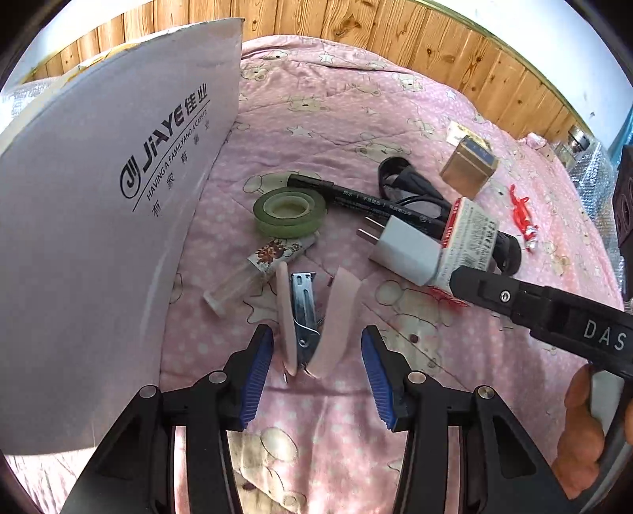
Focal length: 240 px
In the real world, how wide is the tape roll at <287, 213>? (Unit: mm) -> Around 46 mm
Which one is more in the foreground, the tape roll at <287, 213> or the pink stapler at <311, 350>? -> The pink stapler
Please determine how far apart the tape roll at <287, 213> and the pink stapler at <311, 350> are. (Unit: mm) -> Around 90 mm
